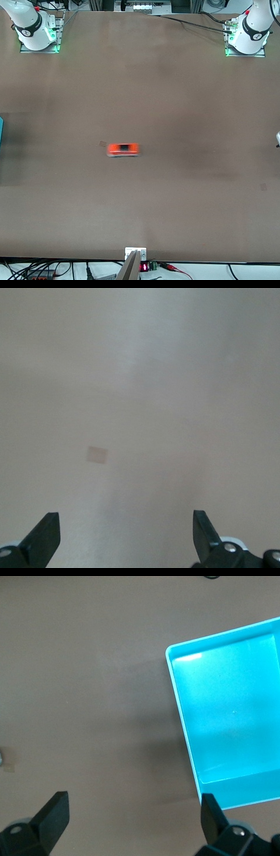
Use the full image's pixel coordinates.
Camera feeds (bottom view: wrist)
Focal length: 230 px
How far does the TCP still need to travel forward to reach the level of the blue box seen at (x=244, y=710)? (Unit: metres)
Approximately 0.332 m
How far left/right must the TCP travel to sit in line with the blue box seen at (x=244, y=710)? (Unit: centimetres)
Right by 21.5 cm
